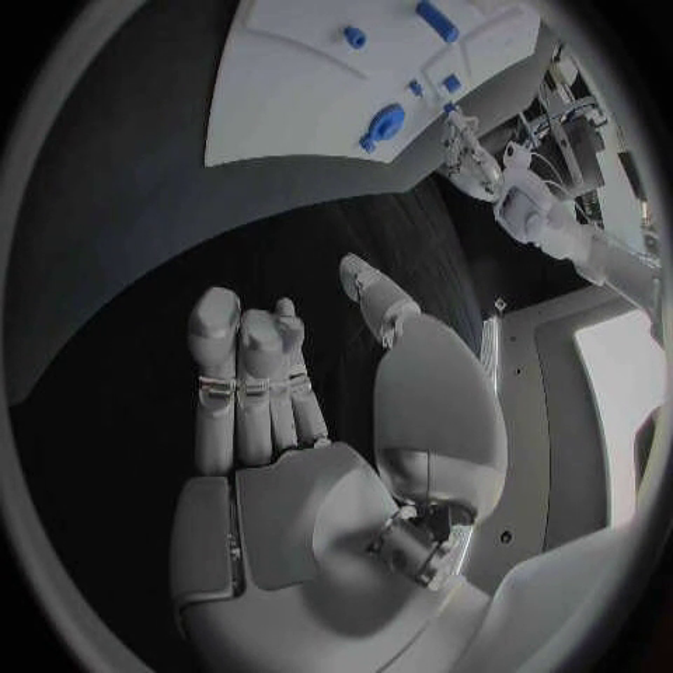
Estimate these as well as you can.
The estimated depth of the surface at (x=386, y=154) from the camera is 0.32 metres.
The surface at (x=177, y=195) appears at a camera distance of 0.13 metres.
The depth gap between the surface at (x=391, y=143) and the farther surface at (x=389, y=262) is 0.74 metres.
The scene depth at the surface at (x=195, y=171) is 0.13 metres.
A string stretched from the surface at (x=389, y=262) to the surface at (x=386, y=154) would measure 0.73 metres.
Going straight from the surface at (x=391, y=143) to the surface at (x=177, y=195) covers 0.37 metres.
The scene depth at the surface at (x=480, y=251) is 2.34 metres.
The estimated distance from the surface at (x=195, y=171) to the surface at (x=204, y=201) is 0.04 metres.
